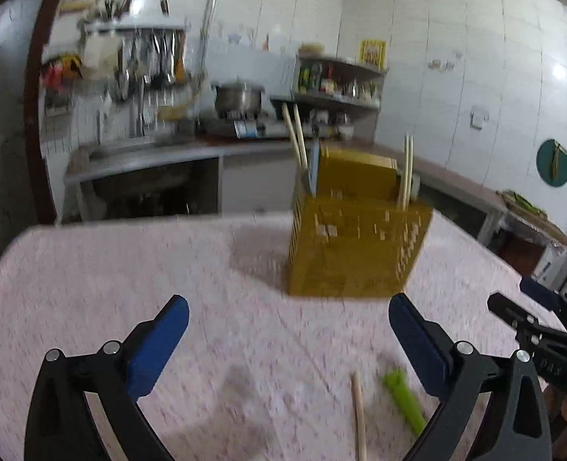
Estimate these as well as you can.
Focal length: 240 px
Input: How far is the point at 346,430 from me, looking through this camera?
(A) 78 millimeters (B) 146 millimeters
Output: (B)
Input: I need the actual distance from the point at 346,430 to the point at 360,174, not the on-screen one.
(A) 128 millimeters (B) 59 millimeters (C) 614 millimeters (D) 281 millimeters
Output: (D)
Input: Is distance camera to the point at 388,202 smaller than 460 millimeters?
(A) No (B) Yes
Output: (B)
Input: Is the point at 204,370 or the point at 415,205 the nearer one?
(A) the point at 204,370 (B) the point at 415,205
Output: (A)
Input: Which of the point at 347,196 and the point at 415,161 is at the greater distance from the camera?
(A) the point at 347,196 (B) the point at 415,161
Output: (B)
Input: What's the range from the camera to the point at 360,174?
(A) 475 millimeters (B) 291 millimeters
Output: (B)
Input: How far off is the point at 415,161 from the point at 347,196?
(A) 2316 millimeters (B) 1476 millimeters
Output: (B)
